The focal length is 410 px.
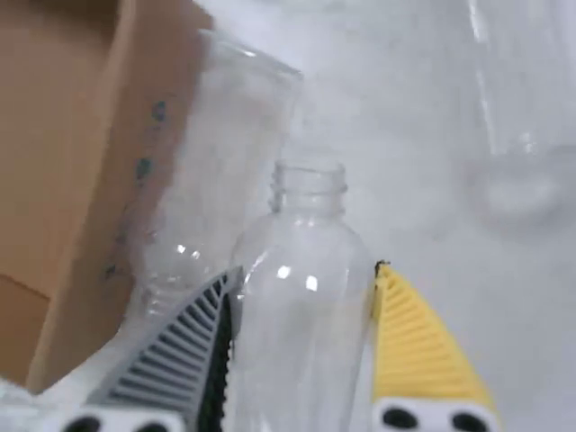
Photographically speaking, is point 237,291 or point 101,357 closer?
point 237,291

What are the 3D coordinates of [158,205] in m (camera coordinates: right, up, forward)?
(-0.058, 0.005, 0.182)

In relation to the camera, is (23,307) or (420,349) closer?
(420,349)

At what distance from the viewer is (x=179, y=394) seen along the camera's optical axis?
0.10 meters

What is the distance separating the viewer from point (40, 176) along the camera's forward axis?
208 mm

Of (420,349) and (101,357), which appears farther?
(101,357)

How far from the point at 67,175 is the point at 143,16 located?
0.12 metres

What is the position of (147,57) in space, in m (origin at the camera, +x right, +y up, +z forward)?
(-0.043, 0.049, 0.124)

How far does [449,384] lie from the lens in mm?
99

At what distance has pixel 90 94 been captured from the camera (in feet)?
0.64

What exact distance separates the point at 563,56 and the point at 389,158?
7.0 centimetres

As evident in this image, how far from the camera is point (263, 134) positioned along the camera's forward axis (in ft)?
0.56

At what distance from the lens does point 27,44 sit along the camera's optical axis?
0.639 feet

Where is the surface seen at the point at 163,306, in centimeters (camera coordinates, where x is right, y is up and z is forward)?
(-6.1, -4.3, 19.8)

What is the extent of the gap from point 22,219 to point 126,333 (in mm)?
82

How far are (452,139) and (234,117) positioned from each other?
3.47 inches

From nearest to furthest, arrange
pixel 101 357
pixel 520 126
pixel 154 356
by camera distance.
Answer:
pixel 154 356
pixel 520 126
pixel 101 357

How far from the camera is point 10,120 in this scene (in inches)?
8.05

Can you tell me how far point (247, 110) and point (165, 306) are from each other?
10.2 cm

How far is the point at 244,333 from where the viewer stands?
13.1cm

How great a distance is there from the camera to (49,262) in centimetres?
21.6

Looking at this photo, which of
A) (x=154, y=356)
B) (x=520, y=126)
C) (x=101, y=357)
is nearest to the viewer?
(x=154, y=356)

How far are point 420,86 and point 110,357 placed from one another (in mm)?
198
